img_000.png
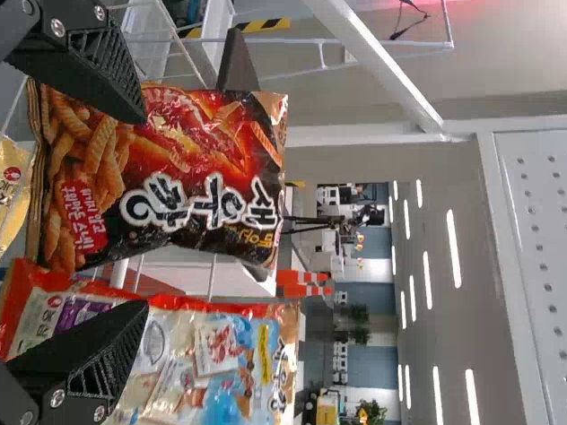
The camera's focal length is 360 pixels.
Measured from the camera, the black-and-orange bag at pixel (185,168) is 25 centimetres away.
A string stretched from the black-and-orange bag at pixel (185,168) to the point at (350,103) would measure 170 centimetres.
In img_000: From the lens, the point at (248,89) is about 135 centimetres away.
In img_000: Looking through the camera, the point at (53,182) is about 25 centimetres away.
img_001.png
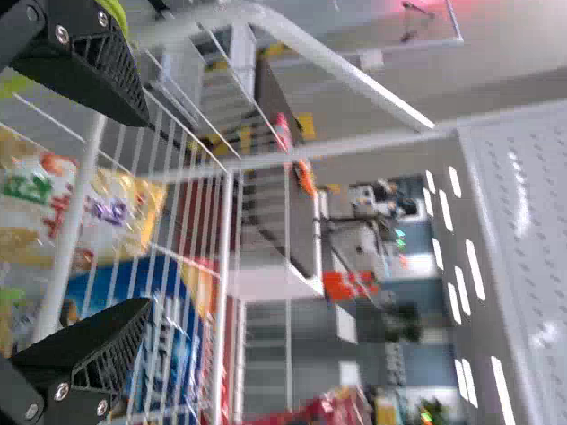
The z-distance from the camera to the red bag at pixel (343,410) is 38 centimetres.
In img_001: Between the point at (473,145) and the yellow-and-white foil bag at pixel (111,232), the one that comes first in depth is the point at (473,145).
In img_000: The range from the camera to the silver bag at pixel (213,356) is 25 centimetres.
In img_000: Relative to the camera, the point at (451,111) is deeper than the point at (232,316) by 148 centimetres.
